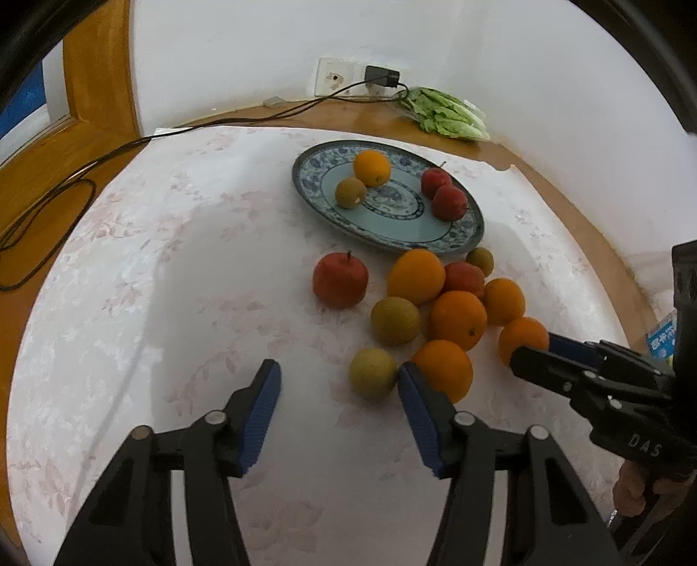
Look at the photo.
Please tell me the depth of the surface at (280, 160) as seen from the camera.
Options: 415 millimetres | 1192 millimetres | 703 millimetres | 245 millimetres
245 millimetres
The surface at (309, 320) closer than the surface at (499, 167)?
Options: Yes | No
Yes
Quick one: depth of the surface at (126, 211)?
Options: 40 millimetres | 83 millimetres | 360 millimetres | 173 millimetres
173 millimetres
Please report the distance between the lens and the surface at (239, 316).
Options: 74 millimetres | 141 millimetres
141 millimetres
